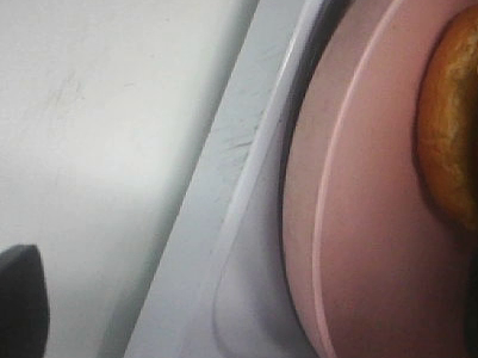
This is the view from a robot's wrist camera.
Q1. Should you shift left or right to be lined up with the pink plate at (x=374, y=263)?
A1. right

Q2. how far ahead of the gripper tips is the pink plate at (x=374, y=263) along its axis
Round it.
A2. 12 cm

